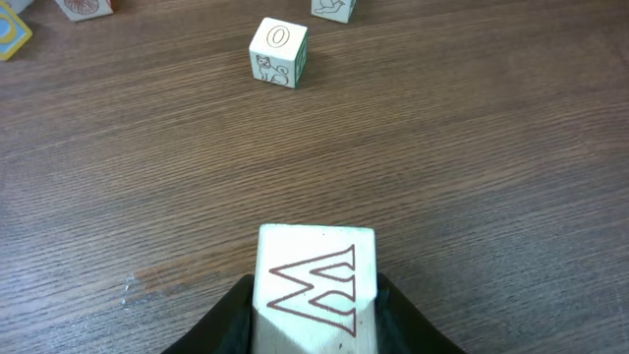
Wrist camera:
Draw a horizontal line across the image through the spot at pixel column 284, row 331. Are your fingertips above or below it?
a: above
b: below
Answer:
a
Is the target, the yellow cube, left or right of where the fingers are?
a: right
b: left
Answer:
b
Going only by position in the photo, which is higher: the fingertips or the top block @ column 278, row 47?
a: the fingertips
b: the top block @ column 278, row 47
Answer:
b
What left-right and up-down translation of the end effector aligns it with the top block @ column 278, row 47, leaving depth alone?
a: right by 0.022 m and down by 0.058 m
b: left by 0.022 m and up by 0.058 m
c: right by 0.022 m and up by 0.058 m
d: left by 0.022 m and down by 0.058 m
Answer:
b
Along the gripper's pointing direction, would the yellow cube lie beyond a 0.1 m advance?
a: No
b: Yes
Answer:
b
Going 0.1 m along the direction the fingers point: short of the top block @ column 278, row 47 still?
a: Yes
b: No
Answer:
a
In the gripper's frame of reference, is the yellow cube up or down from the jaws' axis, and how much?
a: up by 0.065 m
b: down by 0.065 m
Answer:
a
